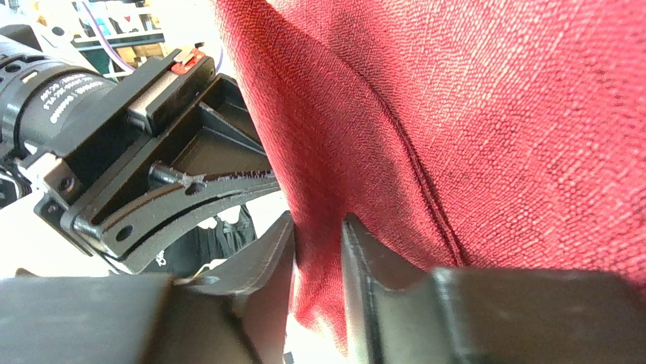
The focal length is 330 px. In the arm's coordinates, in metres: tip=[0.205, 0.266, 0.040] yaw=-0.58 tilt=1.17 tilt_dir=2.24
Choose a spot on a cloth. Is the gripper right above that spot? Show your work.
Cloth: pixel (447, 111)
Going straight down, the gripper lands at: (317, 218)
Offset right in the image ~ 0.041 m
Offset up in the image ~ 0.063 m
Image right, in the arm's axes = (cos(yaw), sin(yaw)) = (cos(-0.58), sin(-0.58)) = (0.836, -0.548)
Image up, in the arm's axes = (-sin(yaw), cos(yaw)) = (0.548, 0.836)
Move = offset right * image right + offset up * image up = 0.041 * (0.836, -0.548) + 0.063 * (0.548, 0.836) = (0.069, 0.030) m
Goal = tip + move = (0.205, 0.266) + (0.069, 0.030) = (0.274, 0.296) m
Length of the move = sqrt(0.069**2 + 0.030**2) = 0.075 m
Lined up (within 0.02 m)? 0.075 >= 0.02, so no
